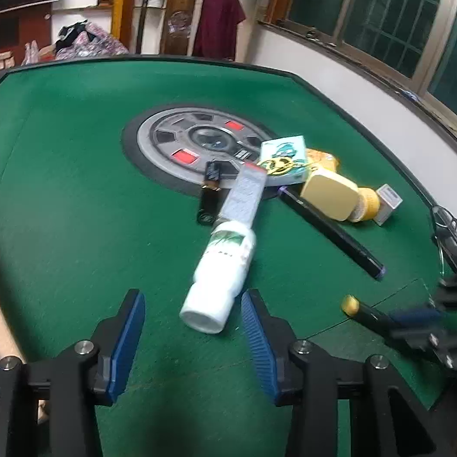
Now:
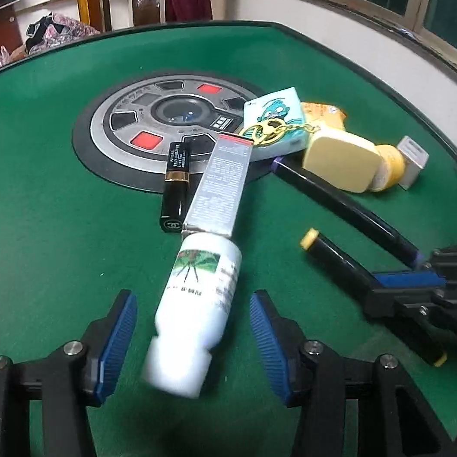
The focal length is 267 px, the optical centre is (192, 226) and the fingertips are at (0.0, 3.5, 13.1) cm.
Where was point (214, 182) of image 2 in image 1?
[240, 192]
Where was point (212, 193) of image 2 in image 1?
[239, 199]
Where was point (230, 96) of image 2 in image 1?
[250, 135]
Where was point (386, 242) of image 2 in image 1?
[358, 258]
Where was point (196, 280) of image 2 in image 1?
[229, 248]
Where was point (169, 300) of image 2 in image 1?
[208, 260]
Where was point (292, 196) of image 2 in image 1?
[291, 215]
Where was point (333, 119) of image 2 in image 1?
[329, 163]
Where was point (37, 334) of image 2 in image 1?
[84, 283]
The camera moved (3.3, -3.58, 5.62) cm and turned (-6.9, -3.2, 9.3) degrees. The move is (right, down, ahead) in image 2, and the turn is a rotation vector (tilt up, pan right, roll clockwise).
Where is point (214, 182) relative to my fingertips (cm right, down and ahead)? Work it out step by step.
Match in image 1: (240, 192)
Lens distortion: small
With the camera's turn undone = (240, 192) rotated by (6.9, 3.2, -9.3) degrees = (248, 149)
Disparity in x = 248 - 214 = 34 px
Pixels from centre = 248 - 192 = 56 px
Depth = (focal length · move right - pixels from centre · move ahead) / disparity = (267 · 3.3 - 56 · 5.62) / 34 = (881.1 - 314.72) / 34 = 566.38 / 34 = 16.7 cm
Right of the camera = (x - centre x) · depth / focal length = (214 - 192) · 16.7 / 267 = 1.4 cm
Down from the camera = (y - centre y) · depth / focal length = (182 - 226) · 16.7 / 267 = -2.8 cm
Offset = (right, down, depth) - fingertips = (1.4, -2.8, 16.7) - (0.0, 3.5, 13.1) = (1.4, -6.3, 3.6) cm
Is that point where the fingertips would close? no
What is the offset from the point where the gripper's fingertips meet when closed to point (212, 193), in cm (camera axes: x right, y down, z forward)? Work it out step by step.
Match in image 1: (239, 199)
Lens distortion: small
With the camera's turn undone = (239, 199) rotated by (6.9, 3.2, -9.3) degrees = (248, 157)
Disparity in x = 248 - 212 = 36 px
Pixels from centre = 248 - 192 = 56 px
Depth = (focal length · move right - pixels from centre · move ahead) / disparity = (267 · 3.3 - 56 · 5.62) / 36 = (881.1 - 314.72) / 36 = 566.38 / 36 = 15.7 cm
Right of the camera = (x - centre x) · depth / focal length = (212 - 192) · 15.7 / 267 = 1.2 cm
Down from the camera = (y - centre y) · depth / focal length = (193 - 226) · 15.7 / 267 = -1.9 cm
Offset = (right, down, depth) - fingertips = (1.2, -1.9, 15.7) - (0.0, 3.5, 13.1) = (1.2, -5.4, 2.6) cm
Is that point where the fingertips would close? no
